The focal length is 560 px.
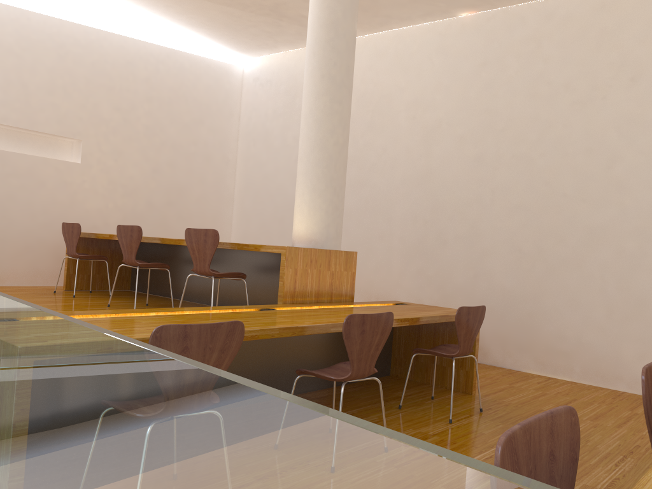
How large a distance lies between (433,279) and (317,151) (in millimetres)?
2013

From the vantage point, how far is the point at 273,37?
23.0 ft

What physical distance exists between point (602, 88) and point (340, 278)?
2876 millimetres

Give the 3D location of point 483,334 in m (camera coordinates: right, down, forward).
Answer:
(1.52, 0.87, 5.46)

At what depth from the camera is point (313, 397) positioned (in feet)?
12.2

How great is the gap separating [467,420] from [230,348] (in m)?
1.99

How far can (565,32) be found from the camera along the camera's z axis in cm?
511

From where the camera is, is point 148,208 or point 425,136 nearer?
point 425,136

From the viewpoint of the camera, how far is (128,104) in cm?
674

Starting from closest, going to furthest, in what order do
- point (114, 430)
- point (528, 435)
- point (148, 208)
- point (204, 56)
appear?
point (528, 435) < point (114, 430) < point (148, 208) < point (204, 56)

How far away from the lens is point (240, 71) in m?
8.01

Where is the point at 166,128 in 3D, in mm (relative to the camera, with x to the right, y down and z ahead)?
(-2019, -1463, 7148)

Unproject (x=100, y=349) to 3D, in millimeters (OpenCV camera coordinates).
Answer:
(-458, 212, 1145)

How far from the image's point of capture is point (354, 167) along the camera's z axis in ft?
21.7

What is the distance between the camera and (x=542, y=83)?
5.22 meters

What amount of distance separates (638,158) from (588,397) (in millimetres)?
1998

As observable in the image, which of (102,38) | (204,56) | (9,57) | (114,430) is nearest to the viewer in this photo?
(114,430)

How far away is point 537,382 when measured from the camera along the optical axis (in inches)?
186

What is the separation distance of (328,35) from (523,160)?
215cm

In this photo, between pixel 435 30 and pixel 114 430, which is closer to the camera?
pixel 114 430

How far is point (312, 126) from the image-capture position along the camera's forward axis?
4.71 m

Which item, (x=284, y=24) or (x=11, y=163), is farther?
(x=284, y=24)

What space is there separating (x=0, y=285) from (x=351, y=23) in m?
4.34
